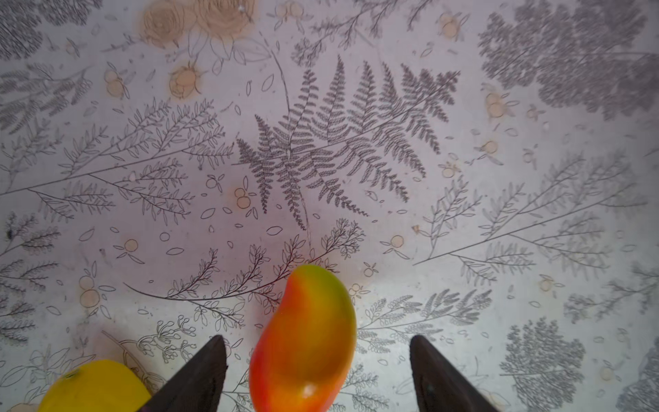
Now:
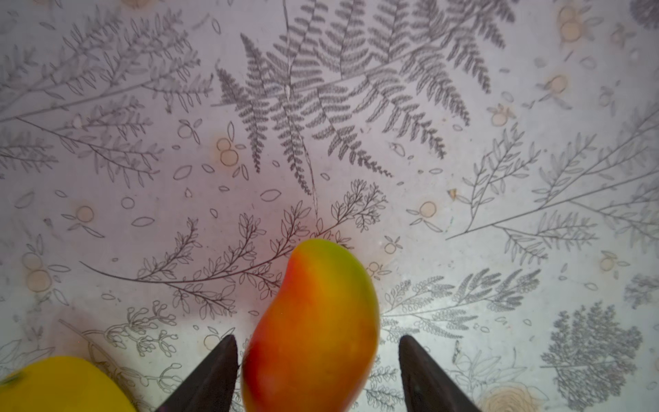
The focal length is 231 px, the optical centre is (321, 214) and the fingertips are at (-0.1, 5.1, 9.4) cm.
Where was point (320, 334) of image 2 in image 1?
[309, 343]
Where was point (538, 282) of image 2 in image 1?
[490, 300]
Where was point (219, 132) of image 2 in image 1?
[236, 183]
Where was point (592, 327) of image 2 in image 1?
[540, 339]
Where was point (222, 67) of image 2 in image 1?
[241, 137]
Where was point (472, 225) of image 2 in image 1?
[433, 253]
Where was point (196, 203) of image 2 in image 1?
[217, 237]
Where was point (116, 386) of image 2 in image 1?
[145, 387]
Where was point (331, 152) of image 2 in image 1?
[320, 198]
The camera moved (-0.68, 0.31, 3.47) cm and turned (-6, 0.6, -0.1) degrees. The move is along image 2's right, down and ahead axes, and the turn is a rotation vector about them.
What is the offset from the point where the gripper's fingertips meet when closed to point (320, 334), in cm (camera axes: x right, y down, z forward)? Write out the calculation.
Same point in image 1: (309, 343)
Lens distortion: small, but non-square pixels can throw off triangulation
Depth by eye ≈ 8.3 cm
Right of the camera ≈ 0.0 cm
Down from the camera ≈ 4.1 cm
Offset = (right, down, depth) - fingertips = (0.0, 4.1, 8.3) - (-0.1, 5.1, 9.4) = (0.1, -1.0, -1.1) cm
Is that point where the fingertips would close? maybe
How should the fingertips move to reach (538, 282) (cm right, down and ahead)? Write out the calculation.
Same point in image 1: (490, 300)
Lens distortion: small
Corrected for the turn = (490, 300) rotated by (6, -0.6, 0.1) degrees = (481, 273)
Shift in x = 481 - 538 = -57 px
Pixels from centre = 481 - 321 = 160 px
Depth = (focal length × move right - pixels from centre × move ahead) / shift = (231 × (-0.68) - 160 × 3.47) / (-57) = (-157.08 - 555.2) / (-57) = -712.28 / (-57) = 12.5 cm
Right of the camera ≈ 11.8 cm
Down from the camera ≈ 3.4 cm
Offset = (right, down, depth) - fingertips = (11.8, 3.4, 12.5) - (-0.1, 5.1, 9.4) = (11.9, -1.7, 3.1) cm
Is that point where the fingertips would close? no
